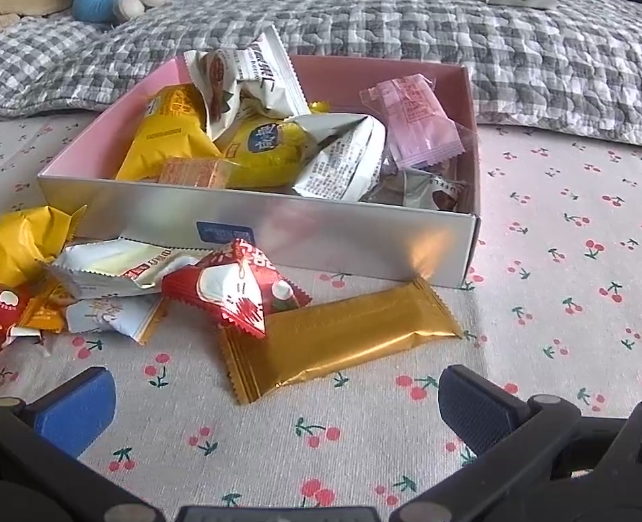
Q1. From the camera, how far is the point at (462, 116)? Use cm.
A1. 32 cm

Q2. distance the point at (612, 13) and the point at (418, 101)
Use cm.
A2. 45 cm

Q3. Any idea how far the point at (435, 153) is from the point at (571, 397)? Use cm.
A3. 15 cm

Q4. Report the depth value at the point at (435, 153). Use cm.
A4. 27 cm

Q5. Taking depth into account, what's the distance between the point at (209, 58) and the point at (462, 116)? Use cm.
A5. 18 cm

Q6. Please report the distance between the lens and the point at (571, 397). Use cm.
A6. 19 cm

Q7. Range to the point at (612, 13)? Use cm.
A7. 51 cm

